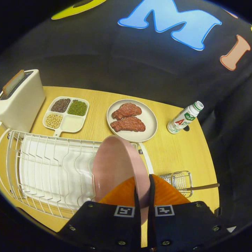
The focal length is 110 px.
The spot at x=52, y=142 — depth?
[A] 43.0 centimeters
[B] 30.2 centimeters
B
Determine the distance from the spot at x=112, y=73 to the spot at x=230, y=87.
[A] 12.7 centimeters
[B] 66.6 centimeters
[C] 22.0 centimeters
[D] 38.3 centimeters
B
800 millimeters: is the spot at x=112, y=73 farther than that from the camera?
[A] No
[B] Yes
A
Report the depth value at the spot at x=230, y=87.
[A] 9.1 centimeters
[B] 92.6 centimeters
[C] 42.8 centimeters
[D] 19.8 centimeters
C
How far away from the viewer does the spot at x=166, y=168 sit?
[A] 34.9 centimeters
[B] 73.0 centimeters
A
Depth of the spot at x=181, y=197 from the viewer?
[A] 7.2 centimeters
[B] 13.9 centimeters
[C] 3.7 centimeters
A
